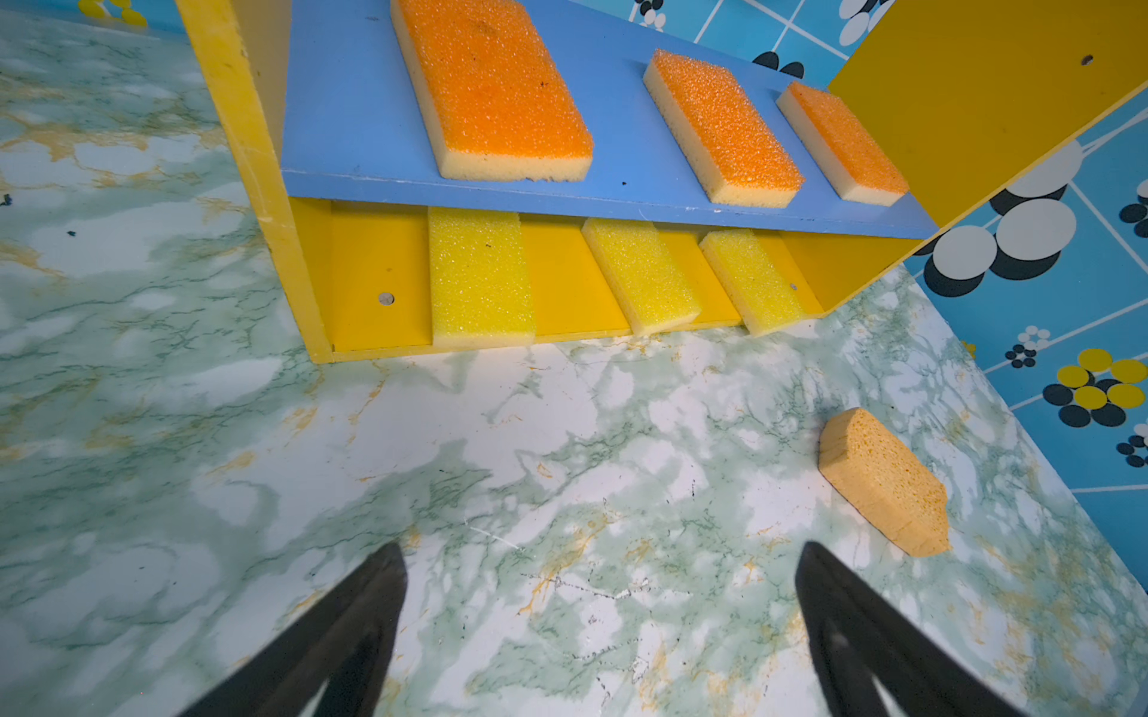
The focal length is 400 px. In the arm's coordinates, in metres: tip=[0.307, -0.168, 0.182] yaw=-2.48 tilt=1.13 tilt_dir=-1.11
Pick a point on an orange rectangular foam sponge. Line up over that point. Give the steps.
Orange rectangular foam sponge: pixel (504, 123)
Going straight down, the gripper lands at: (476, 609)
Offset right in the picture ≈ -0.040 m (measured parallel to the ground, though from here the point appears right of the landing spot)
Offset up in the picture ≈ 0.163 m
Picture right, in the arm's axes = (cos(yaw), sin(yaw)) = (cos(-2.48), sin(-2.48)) = (-0.789, -0.614)
Picture up, in the arm's axes = (-sin(yaw), cos(yaw)) = (0.614, -0.789)
Move = offset right · picture right + offset up · picture up = -0.040 · (-0.789, -0.614) + 0.163 · (0.614, -0.789) = (0.132, -0.104) m
New position = tip + move = (0.307, -0.168) + (0.132, -0.104) = (0.439, -0.272) m
Distance to move = √(0.132² + (-0.104)²) = 0.168 m
Already lined up (within 0.02 m)? 0.168 ≥ 0.02, so no
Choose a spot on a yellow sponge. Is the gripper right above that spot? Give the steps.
Yellow sponge: pixel (480, 277)
Going straight down, the gripper lands at: (476, 609)
Offset right in the picture ≈ -0.033 m
Offset up in the picture ≈ 0.188 m
Picture right, in the arm's axes = (cos(yaw), sin(yaw)) = (cos(-2.48), sin(-2.48)) = (-0.789, -0.614)
Picture up, in the arm's axes = (-sin(yaw), cos(yaw)) = (0.614, -0.789)
Move = offset right · picture right + offset up · picture up = -0.033 · (-0.789, -0.614) + 0.188 · (0.614, -0.789) = (0.141, -0.128) m
New position = tip + move = (0.307, -0.168) + (0.141, -0.128) = (0.448, -0.296) m
Distance to move = √(0.141² + (-0.128)²) = 0.190 m
Lined up (within 0.02 m)? 0.190 ≥ 0.02, so no
